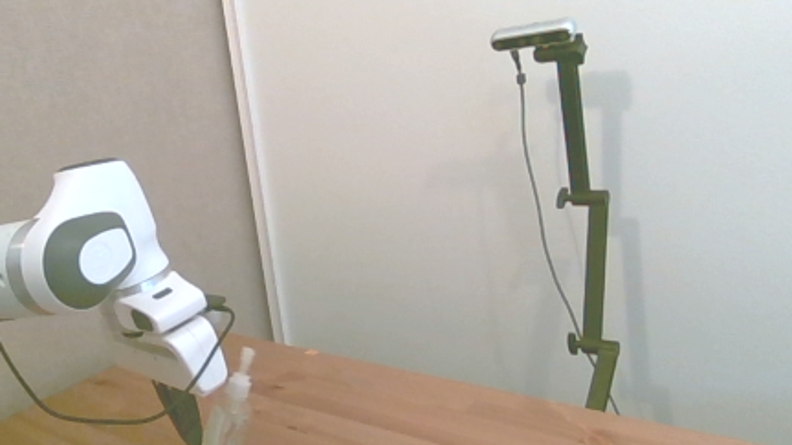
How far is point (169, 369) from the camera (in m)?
0.78
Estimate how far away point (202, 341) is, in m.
0.74
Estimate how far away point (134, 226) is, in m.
0.74
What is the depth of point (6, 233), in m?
0.69
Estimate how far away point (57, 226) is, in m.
0.66
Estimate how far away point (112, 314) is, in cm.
76.2
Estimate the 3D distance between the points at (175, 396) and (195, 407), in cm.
3.2
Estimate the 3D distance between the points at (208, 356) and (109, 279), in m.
0.13
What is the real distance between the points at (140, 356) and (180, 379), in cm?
7.8
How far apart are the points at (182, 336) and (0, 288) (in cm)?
17.6
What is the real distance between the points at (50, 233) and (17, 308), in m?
0.09
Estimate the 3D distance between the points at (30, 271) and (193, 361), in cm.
18.1
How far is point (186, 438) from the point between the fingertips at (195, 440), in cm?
1.6
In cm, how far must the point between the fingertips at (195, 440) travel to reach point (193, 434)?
1.8
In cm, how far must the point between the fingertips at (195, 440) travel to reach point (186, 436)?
1.8
